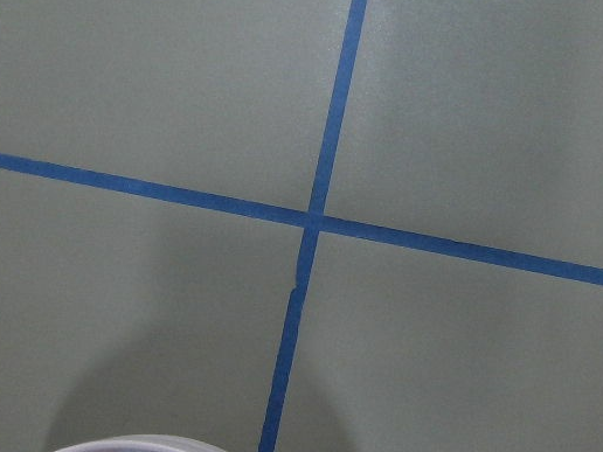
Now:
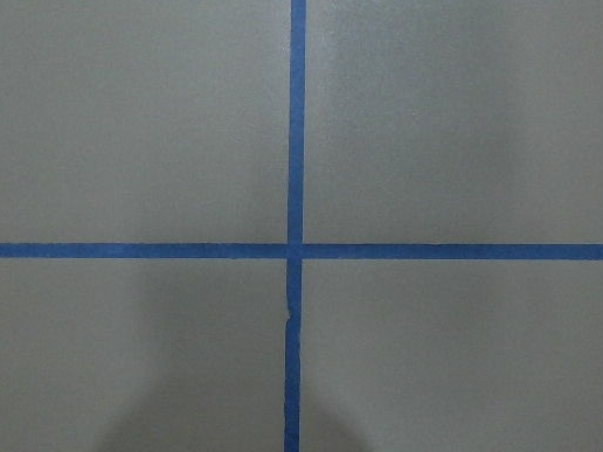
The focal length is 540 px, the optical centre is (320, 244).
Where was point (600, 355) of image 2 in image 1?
[599, 384]
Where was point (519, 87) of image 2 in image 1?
[572, 99]
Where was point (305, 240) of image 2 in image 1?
[326, 212]
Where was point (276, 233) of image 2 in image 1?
[298, 199]
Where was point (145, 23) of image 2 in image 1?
out of view
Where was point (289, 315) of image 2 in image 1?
[295, 285]
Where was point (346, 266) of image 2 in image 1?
[362, 246]
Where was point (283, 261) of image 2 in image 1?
[300, 229]
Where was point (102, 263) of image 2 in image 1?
[118, 196]
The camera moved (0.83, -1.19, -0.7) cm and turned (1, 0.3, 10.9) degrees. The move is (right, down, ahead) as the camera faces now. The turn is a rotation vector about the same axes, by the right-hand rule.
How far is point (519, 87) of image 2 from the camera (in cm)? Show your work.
In image 1: (572, 99)
Lens distortion: small
Corrected for the turn = (572, 99) rotated by (-1, -0.3, -10.9) degrees = (536, 65)
Parallax in y = 65 - 87 = -22 px
Pixels from centre = 65 - 244 = -179 px
Depth = (focal length * move down - pixels from centre * move ahead) / parallax = (540 * (-1.19) - (-179) * (-0.7)) / (-22) = (-642.6 - 125.3) / (-22) = -767.9 / (-22) = 34.9 cm
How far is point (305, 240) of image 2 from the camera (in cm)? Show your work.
In image 1: (326, 212)
Lens distortion: small
Corrected for the turn = (326, 212) rotated by (-1, -0.3, -10.9) degrees = (318, 221)
Parallax in y = 221 - 240 = -19 px
Pixels from centre = 221 - 244 = -23 px
Depth = (focal length * move down - pixels from centre * move ahead) / parallax = (540 * (-1.19) - (-23) * (-0.7)) / (-19) = (-642.6 - 16.1) / (-19) = -658.7 / (-19) = 34.7 cm
